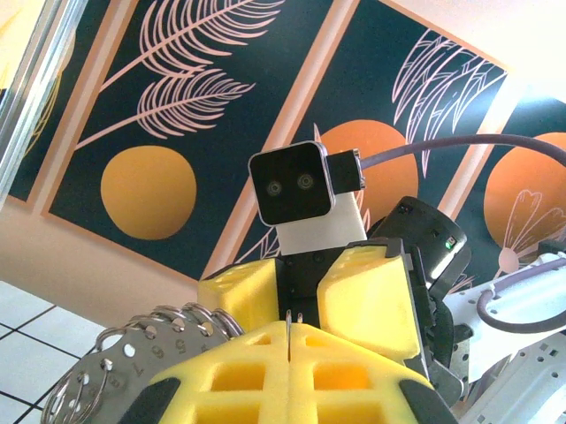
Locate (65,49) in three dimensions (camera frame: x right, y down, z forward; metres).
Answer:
(-0.381, -0.291, 0.609)

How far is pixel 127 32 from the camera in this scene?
24.22 inches

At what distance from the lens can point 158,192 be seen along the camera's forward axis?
651 millimetres

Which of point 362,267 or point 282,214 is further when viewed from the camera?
point 282,214

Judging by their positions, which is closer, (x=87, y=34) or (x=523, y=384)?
(x=523, y=384)

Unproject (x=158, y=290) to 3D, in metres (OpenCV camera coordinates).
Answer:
(-0.235, 0.146, 0.668)

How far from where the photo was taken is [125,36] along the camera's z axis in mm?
616

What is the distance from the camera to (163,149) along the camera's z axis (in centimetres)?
64.2

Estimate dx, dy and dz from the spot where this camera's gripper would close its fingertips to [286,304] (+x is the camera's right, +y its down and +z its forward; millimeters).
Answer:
(2, 12, 87)

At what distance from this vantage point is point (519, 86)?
0.650 metres

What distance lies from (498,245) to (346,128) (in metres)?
0.382

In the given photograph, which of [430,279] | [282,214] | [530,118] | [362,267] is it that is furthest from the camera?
[530,118]

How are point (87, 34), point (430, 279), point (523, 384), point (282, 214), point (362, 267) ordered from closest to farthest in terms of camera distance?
point (362, 267) < point (282, 214) < point (430, 279) < point (523, 384) < point (87, 34)

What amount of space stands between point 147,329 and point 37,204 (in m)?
0.683

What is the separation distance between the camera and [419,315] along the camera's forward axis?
17.2 centimetres

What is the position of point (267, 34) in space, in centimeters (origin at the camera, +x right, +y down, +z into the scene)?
(-2.5, -32.2, 62.4)

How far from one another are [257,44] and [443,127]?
377 millimetres

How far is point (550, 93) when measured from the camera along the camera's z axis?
2.146ft

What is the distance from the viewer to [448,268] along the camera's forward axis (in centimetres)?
25.4

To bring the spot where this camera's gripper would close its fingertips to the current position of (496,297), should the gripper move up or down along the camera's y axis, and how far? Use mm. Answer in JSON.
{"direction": "down", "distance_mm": 41}

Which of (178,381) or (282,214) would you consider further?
(282,214)

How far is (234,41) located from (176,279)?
17.79 inches

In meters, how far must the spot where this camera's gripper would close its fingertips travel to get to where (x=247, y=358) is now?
0.024

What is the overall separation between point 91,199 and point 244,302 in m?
0.624

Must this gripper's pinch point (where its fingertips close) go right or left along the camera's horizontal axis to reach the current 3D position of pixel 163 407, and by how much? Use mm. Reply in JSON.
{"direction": "left", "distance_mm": 20}

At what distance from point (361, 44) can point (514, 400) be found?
580 mm

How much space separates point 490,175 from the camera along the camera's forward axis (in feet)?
2.196
